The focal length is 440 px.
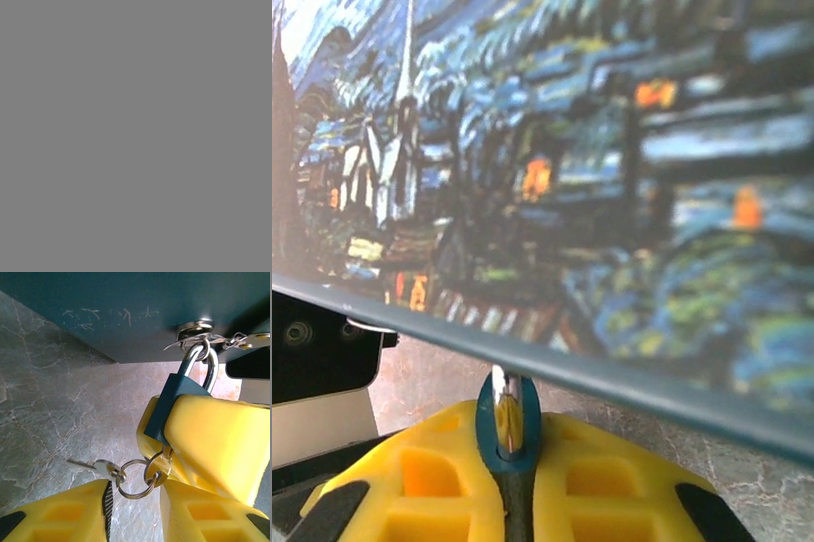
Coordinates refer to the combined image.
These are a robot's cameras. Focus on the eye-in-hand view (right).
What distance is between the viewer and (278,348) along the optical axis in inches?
4.85

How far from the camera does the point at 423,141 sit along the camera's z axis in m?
0.061

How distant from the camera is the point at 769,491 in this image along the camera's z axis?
0.102 metres

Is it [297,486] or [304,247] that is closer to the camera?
[304,247]

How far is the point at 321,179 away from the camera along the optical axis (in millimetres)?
77

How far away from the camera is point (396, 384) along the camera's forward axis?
1.213ft

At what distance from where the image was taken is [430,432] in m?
0.079

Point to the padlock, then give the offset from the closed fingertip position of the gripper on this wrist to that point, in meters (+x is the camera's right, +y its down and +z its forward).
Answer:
[509, 394], offset (-0.001, -0.015, -0.025)

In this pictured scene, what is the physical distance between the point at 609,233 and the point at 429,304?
0.028 metres

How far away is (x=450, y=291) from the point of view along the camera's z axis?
57mm

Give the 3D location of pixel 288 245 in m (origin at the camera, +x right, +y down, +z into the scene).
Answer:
(-0.050, -0.005, 0.083)

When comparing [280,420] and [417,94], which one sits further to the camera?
[280,420]

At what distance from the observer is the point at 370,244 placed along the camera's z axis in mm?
68

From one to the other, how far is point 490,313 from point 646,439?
0.099 m

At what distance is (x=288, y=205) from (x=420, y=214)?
4.0cm

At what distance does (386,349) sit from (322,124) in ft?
1.204

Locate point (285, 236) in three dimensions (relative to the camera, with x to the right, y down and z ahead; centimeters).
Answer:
(-5.1, -0.7, 8.4)

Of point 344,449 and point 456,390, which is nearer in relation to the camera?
point 344,449
